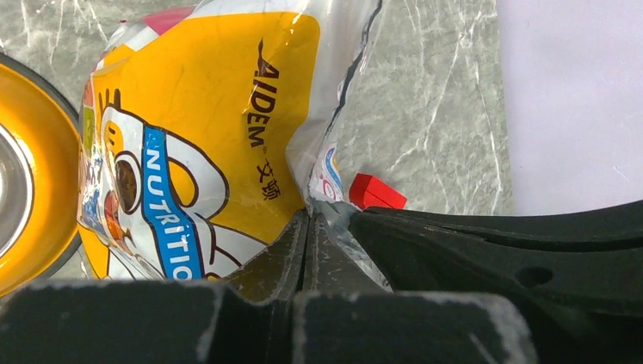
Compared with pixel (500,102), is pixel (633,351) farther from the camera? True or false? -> false
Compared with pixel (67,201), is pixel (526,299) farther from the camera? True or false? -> false
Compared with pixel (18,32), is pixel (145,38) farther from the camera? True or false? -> false
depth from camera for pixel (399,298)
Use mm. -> 34
